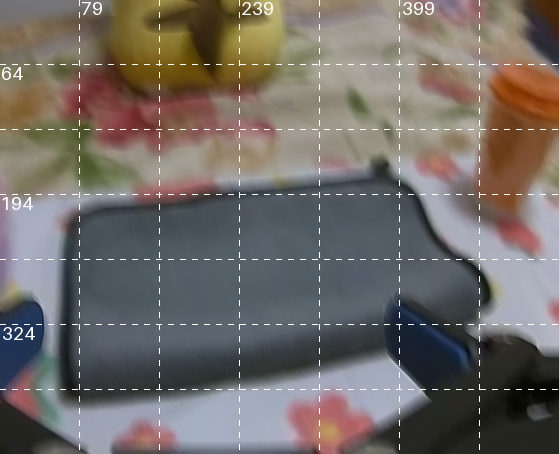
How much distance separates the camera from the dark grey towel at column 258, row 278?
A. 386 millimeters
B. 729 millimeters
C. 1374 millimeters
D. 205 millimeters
A
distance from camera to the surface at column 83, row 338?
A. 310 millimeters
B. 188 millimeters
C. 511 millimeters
A
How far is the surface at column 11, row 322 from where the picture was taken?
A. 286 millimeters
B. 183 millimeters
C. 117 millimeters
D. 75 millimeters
C
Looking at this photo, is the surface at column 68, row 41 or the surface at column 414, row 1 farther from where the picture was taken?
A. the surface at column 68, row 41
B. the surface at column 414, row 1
B
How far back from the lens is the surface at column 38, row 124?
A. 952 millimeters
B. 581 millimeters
B
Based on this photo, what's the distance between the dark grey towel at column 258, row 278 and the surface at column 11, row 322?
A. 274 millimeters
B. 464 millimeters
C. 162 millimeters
A
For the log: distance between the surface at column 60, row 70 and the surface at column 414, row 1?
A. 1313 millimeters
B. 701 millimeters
B
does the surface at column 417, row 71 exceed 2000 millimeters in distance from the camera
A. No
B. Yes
A
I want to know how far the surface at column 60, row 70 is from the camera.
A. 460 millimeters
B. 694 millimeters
B
